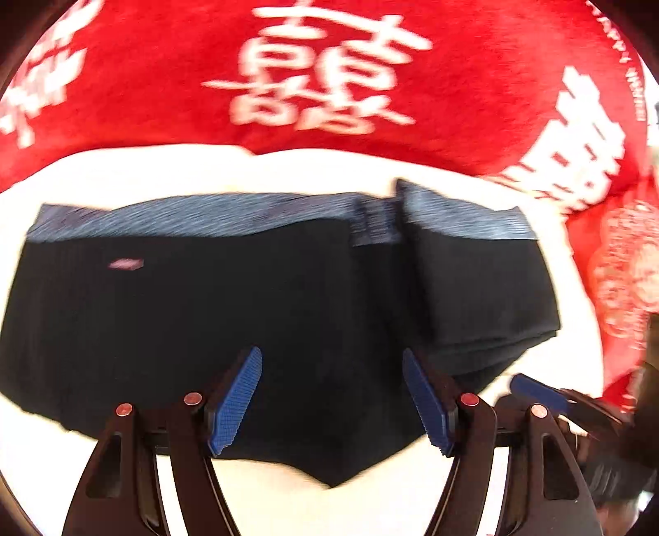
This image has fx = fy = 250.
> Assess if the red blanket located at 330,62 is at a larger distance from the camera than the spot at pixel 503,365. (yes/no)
No
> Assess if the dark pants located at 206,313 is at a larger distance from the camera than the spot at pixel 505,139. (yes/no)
No
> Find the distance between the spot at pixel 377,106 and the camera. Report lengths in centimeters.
Approximately 19.4 cm
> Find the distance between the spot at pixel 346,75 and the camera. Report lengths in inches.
Approximately 6.6 in
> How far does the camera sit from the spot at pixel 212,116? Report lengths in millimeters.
Approximately 191 mm
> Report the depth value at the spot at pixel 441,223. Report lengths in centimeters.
Approximately 20.2 cm
